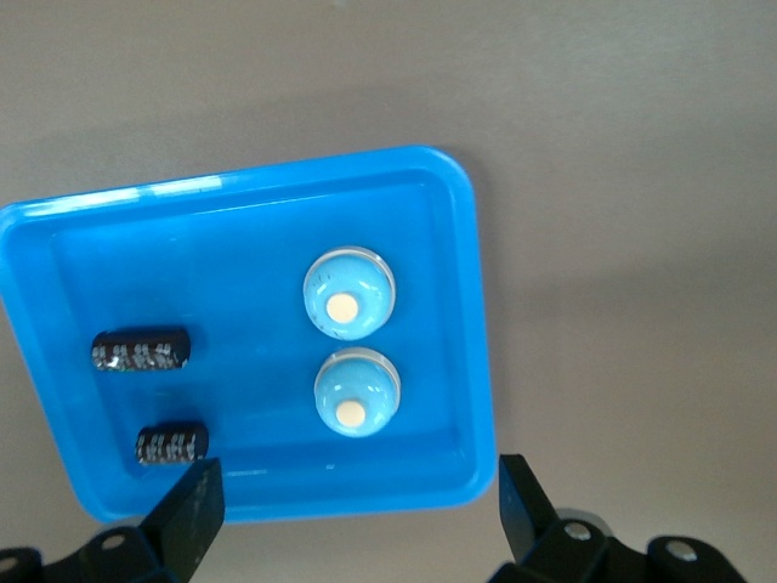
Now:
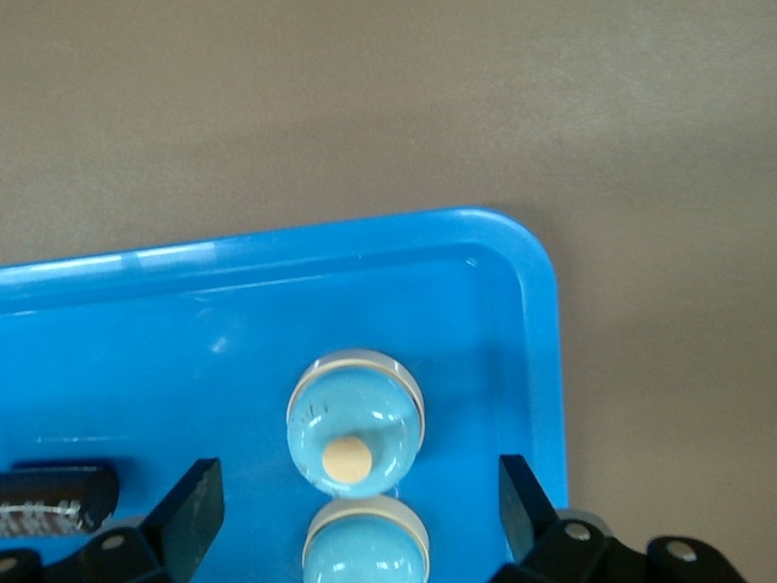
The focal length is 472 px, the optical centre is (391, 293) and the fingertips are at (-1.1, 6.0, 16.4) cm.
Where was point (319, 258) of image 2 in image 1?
[323, 178]
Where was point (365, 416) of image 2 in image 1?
[354, 283]
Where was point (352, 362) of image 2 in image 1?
[346, 252]
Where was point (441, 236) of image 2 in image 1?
[400, 165]
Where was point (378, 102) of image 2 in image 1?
[361, 77]
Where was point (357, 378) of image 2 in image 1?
[349, 261]
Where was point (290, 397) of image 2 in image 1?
[306, 276]
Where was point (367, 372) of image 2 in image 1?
[356, 257]
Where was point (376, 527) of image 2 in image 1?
[364, 365]
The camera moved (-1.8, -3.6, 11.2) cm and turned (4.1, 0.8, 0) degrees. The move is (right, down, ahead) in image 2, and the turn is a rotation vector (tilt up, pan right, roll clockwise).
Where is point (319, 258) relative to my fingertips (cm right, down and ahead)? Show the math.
Match in image 1: (323, 178)
Lens distortion: small
Corrected for the turn = (323, 178) rotated by (-4.1, -0.8, 0) degrees = (317, 213)
Parallax in y = 213 - 258 = -45 px
Pixels from centre = 213 - 293 = -80 px
Depth = (focal length * move down - pixels from centre * move ahead) / parallax = (472 * (-3.6) - (-80) * 11.2) / (-45) = (-1699.2 - (-896)) / (-45) = -803.2 / (-45) = 17.8 cm
Right of the camera = (x - centre x) * depth / focal length = (319 - 391) * 17.8 / 472 = -2.7 cm
Down from the camera = (y - centre y) * depth / focal length = (258 - 293) * 17.8 / 472 = -1.3 cm
Offset = (right, down, depth) - fingertips = (-2.7, -1.3, 17.8) - (-1.1, 6.0, 16.4) = (-1.6, -7.3, 1.4) cm
Would the fingertips close on that exact spot? no
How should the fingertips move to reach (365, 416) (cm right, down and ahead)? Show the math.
Match in image 1: (354, 283)
Lens distortion: small
Corrected for the turn = (354, 283) rotated by (-4.1, -0.8, 0) degrees = (347, 317)
Parallax in y = 317 - 416 = -99 px
Pixels from centre = 317 - 293 = 24 px
Depth = (focal length * move down - pixels from centre * move ahead) / parallax = (472 * (-3.6) - 24 * 11.2) / (-99) = (-1699.2 - 268.8) / (-99) = -1968 / (-99) = 19.9 cm
Right of the camera = (x - centre x) * depth / focal length = (365 - 391) * 19.9 / 472 = -1.1 cm
Down from the camera = (y - centre y) * depth / focal length = (416 - 293) * 19.9 / 472 = 5.2 cm
Offset = (right, down, depth) - fingertips = (-1.1, 5.2, 19.9) - (-1.1, 6.0, 16.4) = (0.0, -0.8, 3.5) cm
Would the fingertips close on that exact spot? no
